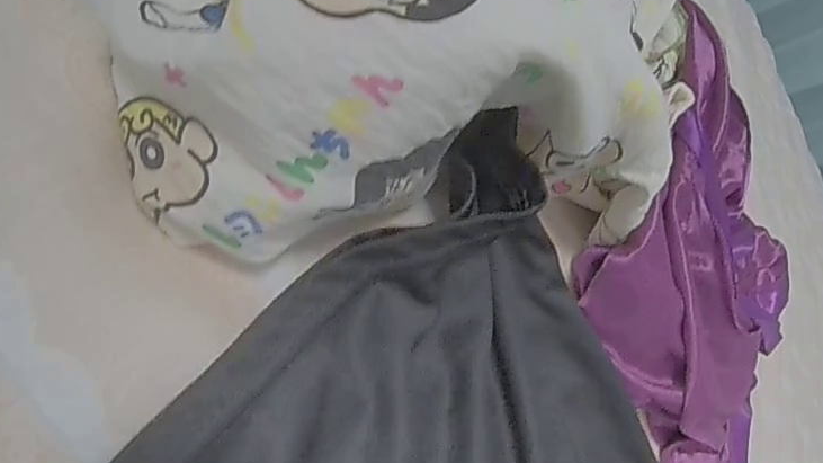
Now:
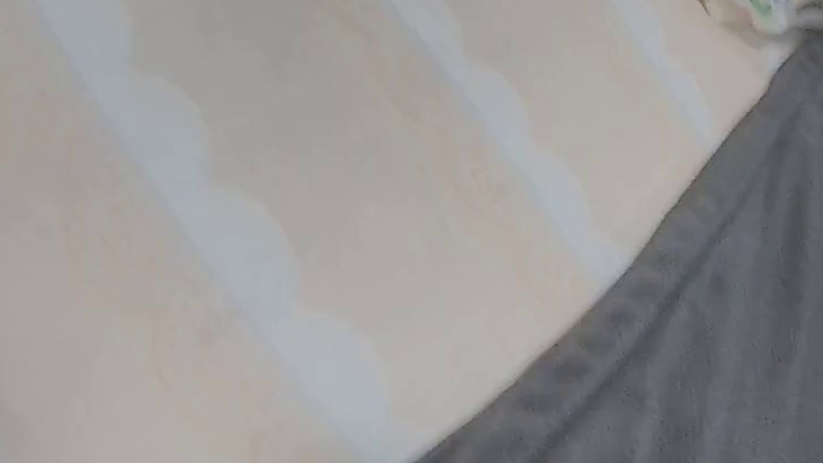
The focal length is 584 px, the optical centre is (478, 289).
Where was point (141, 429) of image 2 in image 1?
out of view
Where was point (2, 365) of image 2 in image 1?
out of view
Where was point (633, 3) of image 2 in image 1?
out of view
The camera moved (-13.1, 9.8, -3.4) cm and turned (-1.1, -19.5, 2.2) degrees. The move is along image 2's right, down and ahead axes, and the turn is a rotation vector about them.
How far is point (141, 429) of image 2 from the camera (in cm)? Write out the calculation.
In image 1: out of view, so can't triangulate
Depth ≈ 9.8 cm
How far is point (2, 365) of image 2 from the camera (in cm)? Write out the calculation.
In image 1: out of view, so can't triangulate
Depth ≈ 9.2 cm
